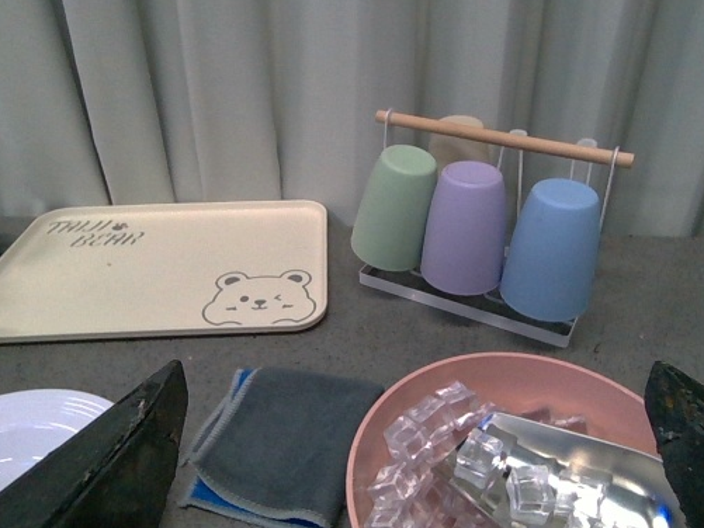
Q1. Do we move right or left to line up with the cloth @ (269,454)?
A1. Left.

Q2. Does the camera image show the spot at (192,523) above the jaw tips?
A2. No.

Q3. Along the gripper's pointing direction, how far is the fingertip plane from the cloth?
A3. 8.1 inches.

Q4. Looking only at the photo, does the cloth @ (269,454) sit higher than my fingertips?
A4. No.

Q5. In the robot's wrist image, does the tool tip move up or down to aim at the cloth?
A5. Down.

